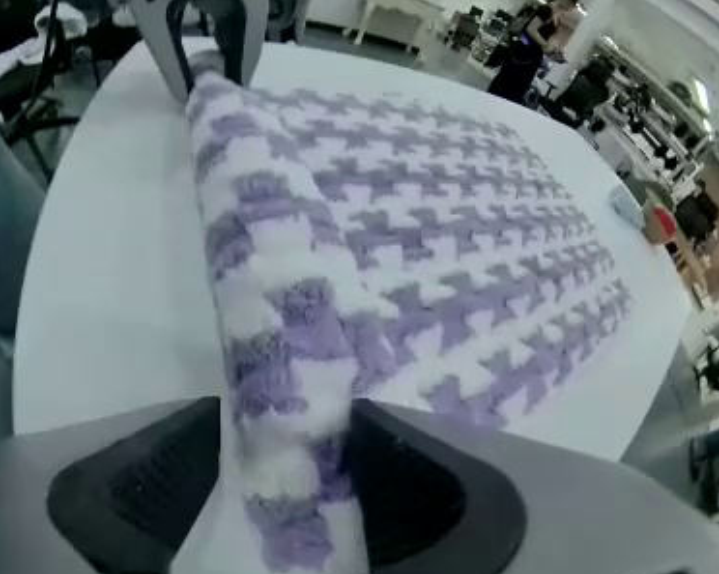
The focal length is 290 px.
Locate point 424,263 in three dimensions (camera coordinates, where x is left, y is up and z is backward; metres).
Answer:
(-0.037, 0.013, -0.173)

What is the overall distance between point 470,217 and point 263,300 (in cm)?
16.9

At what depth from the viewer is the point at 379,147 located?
22.1 centimetres

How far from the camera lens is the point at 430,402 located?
0.144m

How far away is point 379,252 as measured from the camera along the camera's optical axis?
16.5 cm

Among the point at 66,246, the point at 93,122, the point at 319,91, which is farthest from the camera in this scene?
the point at 319,91

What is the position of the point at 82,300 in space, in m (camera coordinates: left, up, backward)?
(0.115, -0.008, -0.088)

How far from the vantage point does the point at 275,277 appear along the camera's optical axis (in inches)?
3.97

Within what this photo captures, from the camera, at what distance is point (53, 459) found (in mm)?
41

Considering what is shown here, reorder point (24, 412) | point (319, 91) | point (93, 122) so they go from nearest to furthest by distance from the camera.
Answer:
point (24, 412)
point (93, 122)
point (319, 91)

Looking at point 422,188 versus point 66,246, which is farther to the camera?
point 422,188

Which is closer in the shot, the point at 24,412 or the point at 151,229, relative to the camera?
the point at 24,412

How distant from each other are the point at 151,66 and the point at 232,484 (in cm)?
33.3

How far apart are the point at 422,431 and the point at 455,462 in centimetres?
1.7

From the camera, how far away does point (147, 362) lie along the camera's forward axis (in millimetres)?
91

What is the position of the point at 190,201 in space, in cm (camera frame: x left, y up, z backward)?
(8.7, 4.5, -13.2)

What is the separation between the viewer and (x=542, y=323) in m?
0.188

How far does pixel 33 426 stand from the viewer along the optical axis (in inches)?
2.50

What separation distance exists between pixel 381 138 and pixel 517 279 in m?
0.148

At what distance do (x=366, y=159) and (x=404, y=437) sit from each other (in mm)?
182

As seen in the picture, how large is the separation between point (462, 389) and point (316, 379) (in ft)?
0.253

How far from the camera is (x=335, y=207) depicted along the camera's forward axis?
17.0 centimetres

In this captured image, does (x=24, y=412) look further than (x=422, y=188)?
No
